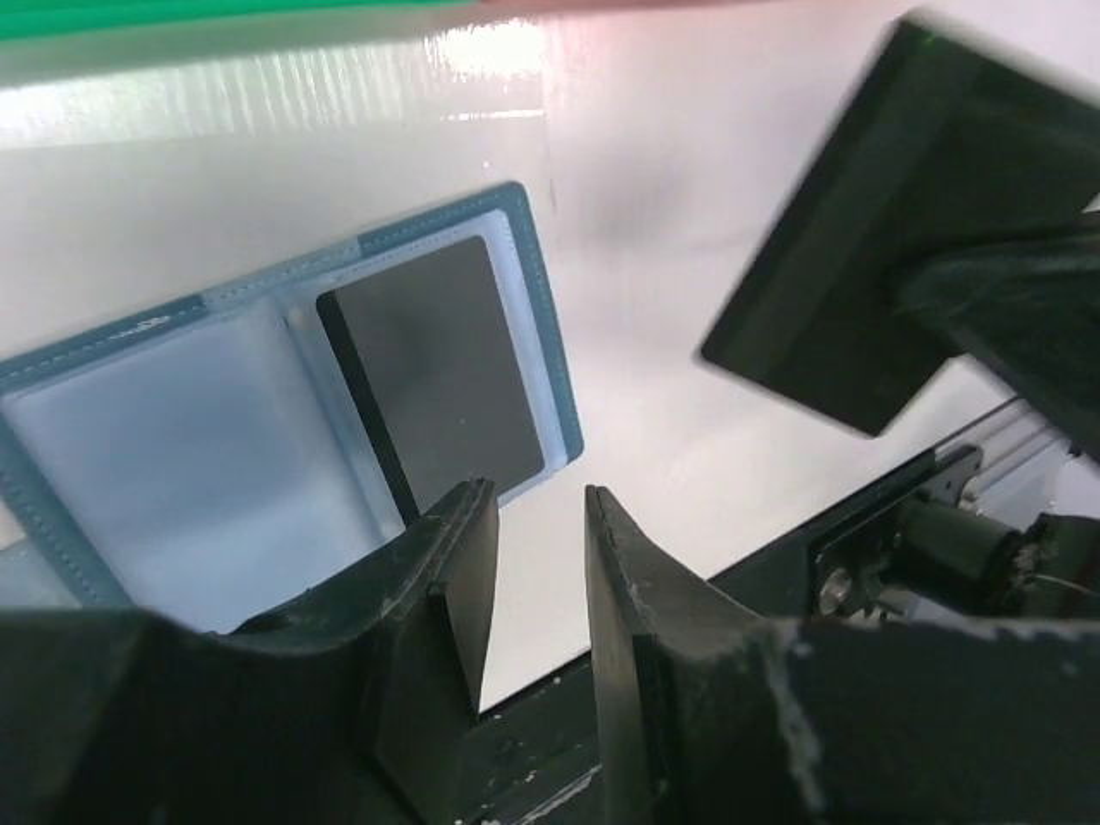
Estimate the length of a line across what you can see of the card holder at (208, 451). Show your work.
True span ~ 15.6 cm
Opposite edges: (25, 527), (560, 338)
Span in pixels = sqrt((560 - 25)**2 + (527 - 338)**2) = 567 px
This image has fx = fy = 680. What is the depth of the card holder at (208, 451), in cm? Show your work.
Depth = focal length * true span / span in pixels = 680 * 15.6 / 567 = 18.7 cm
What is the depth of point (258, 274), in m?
0.17
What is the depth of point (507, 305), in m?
0.21
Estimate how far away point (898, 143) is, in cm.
12.8
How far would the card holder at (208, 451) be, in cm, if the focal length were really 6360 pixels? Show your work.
Depth = focal length * true span / span in pixels = 6360 * 15.6 / 567 = 175.0 cm
